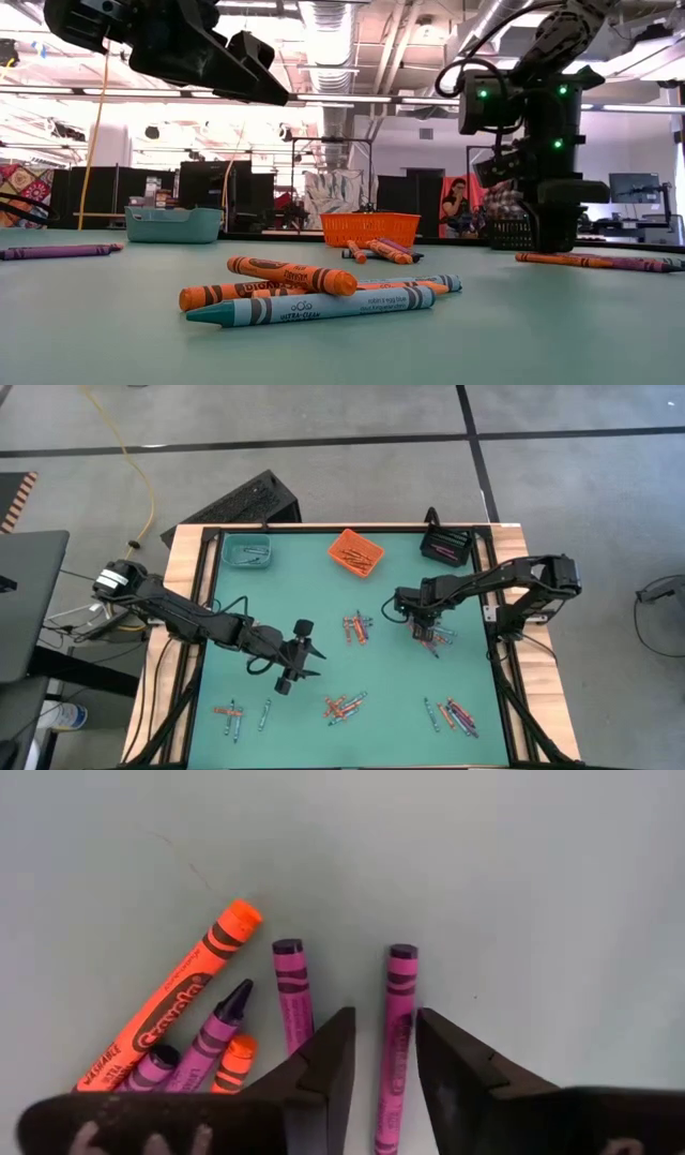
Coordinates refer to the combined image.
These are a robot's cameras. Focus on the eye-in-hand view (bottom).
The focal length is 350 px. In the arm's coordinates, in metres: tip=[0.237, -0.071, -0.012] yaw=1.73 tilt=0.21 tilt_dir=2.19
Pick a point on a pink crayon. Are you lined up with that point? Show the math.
Pink crayon: at (396, 1042)
Spot straight below the gripper: (379, 1023)
Error right in the image ≈ 0.005 m
Error up in the image ≈ -0.005 m
Image right, in the arm's axes = (cos(yaw), sin(yaw)) = (cos(1.73), sin(1.73)) = (-0.159, 0.987)
Image up, in the arm's axes = (-sin(yaw), cos(yaw)) = (-0.987, -0.159)
Move = error right · image right + error up · image up = 0.005 · (-0.159, 0.987) + (-0.005) · (-0.987, -0.159) = (0.004, 0.006) m
Target = tip + move = (0.237, -0.071) + (0.004, 0.006) = (0.241, -0.065) m
Length of the move = √(0.004² + 0.006²) = 0.007 m
Lined up (within 0.02 m)? 0.007 < 0.02, so yes
